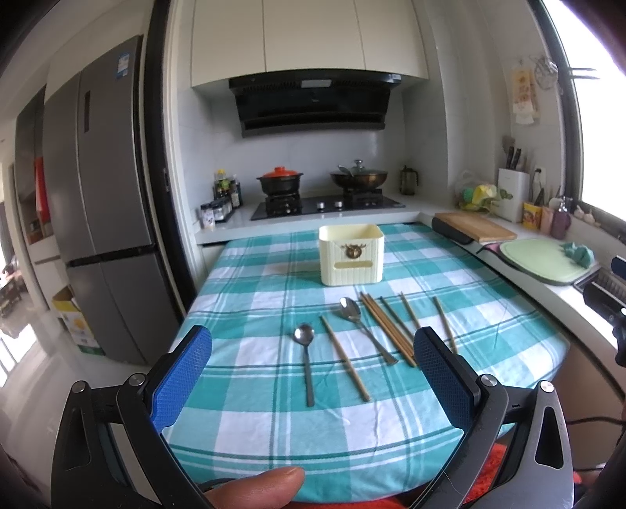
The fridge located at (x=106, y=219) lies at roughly 33 inches from the camera.
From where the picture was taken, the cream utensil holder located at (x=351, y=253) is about 23 inches away.
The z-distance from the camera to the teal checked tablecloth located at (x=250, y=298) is 23 inches.
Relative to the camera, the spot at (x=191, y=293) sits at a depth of 40 inches.
